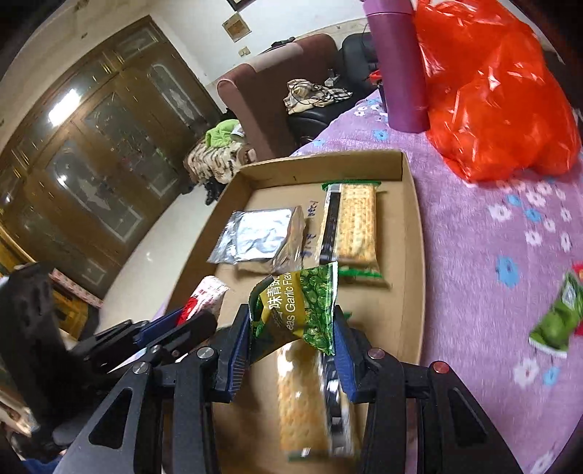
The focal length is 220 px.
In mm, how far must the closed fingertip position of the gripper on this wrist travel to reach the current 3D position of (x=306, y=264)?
68

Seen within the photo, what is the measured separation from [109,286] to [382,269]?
3.331 m

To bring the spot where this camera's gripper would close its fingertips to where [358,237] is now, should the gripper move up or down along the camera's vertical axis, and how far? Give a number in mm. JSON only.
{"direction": "up", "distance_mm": 47}

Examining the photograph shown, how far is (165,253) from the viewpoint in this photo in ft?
6.554

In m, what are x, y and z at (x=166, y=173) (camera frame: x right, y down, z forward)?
(-1.610, -1.034, 2.533)

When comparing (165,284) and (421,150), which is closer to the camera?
(421,150)

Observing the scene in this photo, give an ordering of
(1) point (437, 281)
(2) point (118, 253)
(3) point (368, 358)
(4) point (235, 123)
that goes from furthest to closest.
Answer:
(2) point (118, 253) → (4) point (235, 123) → (1) point (437, 281) → (3) point (368, 358)

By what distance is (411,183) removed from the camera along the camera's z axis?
156 mm

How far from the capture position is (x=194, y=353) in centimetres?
7.4

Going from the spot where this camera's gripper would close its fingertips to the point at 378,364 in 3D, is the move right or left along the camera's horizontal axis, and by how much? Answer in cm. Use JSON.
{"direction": "right", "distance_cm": 3.2}

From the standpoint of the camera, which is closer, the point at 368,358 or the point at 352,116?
the point at 368,358

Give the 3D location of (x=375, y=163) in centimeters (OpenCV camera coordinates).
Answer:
(8.6, -8.7, 19.7)

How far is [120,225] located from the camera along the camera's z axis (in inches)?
89.45

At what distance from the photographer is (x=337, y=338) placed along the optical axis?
94 millimetres

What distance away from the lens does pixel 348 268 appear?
0.163m

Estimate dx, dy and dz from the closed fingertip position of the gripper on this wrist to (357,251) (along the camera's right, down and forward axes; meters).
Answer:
(0.050, -0.037, 0.030)

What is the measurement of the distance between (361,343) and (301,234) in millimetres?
134

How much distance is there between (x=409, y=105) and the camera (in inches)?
8.37

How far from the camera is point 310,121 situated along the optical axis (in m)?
1.049

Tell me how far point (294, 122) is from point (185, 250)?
4.546 ft

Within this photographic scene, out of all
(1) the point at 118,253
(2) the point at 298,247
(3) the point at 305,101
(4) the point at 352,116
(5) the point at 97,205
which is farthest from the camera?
(1) the point at 118,253

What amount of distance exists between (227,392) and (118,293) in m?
2.912

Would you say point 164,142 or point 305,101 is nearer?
point 305,101

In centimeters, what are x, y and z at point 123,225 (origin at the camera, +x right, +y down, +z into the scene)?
(-211.8, -33.7, 230.1)

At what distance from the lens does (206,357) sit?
72mm

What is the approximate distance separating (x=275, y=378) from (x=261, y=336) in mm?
70

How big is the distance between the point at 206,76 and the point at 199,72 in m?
0.119
